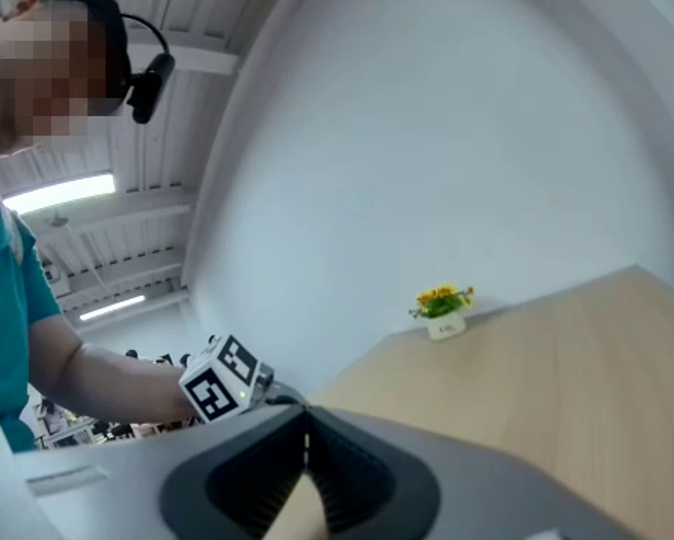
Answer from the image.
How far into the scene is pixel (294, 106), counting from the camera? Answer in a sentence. Measured from the camera, pixel (294, 106) is 1.04 m away.
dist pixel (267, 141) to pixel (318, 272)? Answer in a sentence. Between pixel (267, 141) and pixel (318, 272), the distance is 0.82 m.
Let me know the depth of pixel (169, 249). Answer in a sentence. In this image, the depth of pixel (169, 249) is roughly 2.85 m.
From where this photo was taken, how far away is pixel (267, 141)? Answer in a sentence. From the viewpoint of this photo, pixel (267, 141) is 1.22 m away.
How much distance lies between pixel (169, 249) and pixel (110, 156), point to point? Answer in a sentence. Pixel (169, 249) and pixel (110, 156) are 1.90 m apart.
